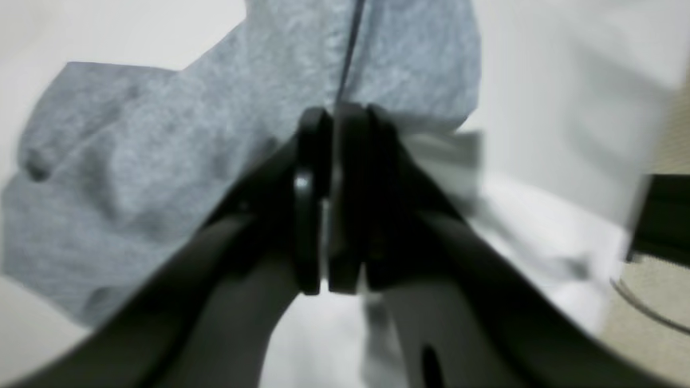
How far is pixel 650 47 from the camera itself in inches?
9.45

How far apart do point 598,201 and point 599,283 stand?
0.045 metres

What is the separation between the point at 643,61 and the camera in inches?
9.48

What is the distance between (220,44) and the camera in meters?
0.248

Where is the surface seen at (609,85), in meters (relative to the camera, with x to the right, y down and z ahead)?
(0.149, -0.061, 0.243)

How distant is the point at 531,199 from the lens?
24.7 centimetres

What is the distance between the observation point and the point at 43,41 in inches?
10.01

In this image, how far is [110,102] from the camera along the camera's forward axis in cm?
25.4

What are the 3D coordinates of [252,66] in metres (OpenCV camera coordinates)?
(-0.052, -0.072, 0.240)

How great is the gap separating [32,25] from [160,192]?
0.427ft

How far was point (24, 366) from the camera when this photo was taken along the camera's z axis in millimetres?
271

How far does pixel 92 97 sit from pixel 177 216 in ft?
0.290

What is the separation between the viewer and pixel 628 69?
24.1 cm

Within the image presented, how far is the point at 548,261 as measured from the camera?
0.247 m

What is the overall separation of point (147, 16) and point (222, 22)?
45 millimetres

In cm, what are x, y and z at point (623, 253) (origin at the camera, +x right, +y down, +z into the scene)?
(15.7, 3.3, 24.9)

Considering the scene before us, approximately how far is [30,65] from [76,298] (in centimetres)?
14.5

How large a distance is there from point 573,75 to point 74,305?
0.327m
